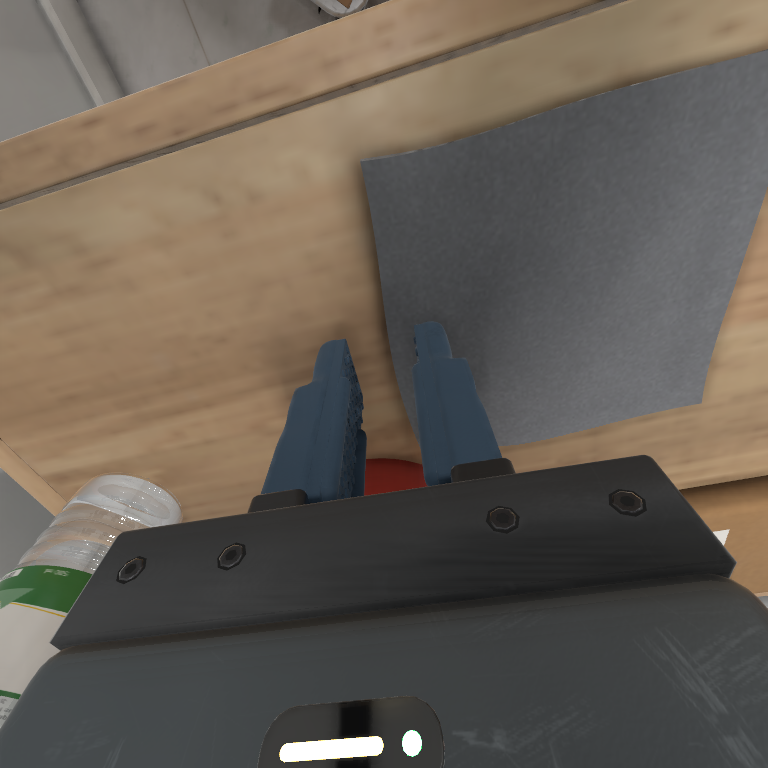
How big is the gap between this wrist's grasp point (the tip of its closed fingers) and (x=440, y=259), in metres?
0.05

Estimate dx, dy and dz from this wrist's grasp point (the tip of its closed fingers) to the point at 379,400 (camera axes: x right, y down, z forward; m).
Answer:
(-0.004, 0.017, 0.058)

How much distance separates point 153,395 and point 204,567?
0.18 metres

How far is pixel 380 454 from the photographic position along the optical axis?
0.766 ft

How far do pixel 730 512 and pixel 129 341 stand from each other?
1.131ft

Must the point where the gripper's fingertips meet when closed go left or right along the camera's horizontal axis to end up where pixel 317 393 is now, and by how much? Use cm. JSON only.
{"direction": "left", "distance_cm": 2.1}

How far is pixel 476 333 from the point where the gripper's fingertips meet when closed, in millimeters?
56

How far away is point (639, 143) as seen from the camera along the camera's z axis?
14.2 cm

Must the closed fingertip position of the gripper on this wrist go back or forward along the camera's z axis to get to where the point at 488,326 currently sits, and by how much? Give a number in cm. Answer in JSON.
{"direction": "forward", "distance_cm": 3.0}

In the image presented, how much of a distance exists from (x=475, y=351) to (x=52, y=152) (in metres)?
0.19

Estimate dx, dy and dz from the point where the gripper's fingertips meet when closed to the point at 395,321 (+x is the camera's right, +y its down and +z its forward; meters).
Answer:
(0.004, -0.020, 0.028)

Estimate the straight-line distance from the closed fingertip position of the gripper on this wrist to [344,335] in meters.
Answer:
0.04

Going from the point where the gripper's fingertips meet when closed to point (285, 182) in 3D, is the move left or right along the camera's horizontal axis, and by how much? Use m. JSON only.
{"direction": "left", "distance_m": 0.040}

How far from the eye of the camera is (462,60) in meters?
0.13

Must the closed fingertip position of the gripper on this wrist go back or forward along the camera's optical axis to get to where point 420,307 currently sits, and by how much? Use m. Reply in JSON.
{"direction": "forward", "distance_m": 0.025}

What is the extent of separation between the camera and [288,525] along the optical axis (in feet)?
0.22

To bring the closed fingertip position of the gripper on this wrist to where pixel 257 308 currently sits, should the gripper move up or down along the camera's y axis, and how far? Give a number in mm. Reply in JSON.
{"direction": "up", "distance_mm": 27}

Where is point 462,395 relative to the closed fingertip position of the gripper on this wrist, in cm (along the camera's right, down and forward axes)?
(1.9, 1.1, -5.1)

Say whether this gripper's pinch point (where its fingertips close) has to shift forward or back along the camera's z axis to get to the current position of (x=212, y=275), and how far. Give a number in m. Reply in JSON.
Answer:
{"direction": "forward", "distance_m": 0.021}

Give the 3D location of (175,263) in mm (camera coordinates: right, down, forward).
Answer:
(-90, -52, 171)
